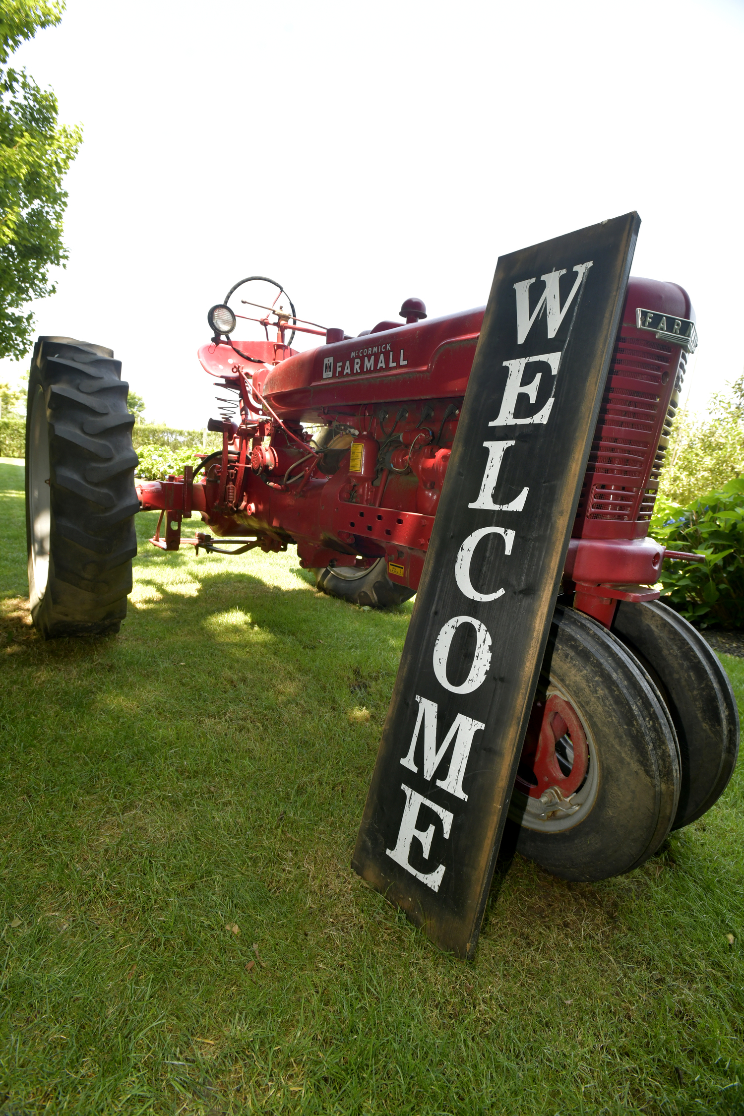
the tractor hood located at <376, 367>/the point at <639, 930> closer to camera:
The point at <639, 930>.
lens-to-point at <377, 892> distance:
1.75 m.
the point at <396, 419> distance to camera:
2.57 m.
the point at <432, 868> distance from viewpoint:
1.64 m.
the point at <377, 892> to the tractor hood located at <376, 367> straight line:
1.75 m.
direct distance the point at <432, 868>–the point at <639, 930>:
0.56 m.
